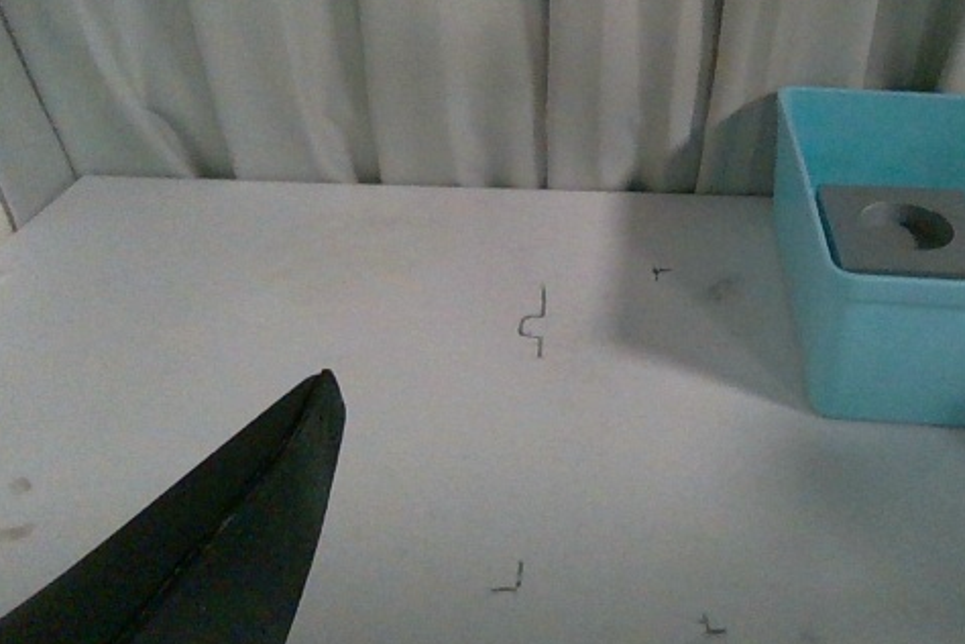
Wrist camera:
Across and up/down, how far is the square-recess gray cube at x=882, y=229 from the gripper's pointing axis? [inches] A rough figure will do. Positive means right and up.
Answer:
7, -7
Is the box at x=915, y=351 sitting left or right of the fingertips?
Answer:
right
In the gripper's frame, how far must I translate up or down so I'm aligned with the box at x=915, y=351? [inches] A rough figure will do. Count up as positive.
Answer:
-8
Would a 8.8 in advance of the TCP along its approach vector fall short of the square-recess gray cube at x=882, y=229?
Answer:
yes
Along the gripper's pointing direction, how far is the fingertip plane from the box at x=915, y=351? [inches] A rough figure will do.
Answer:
10
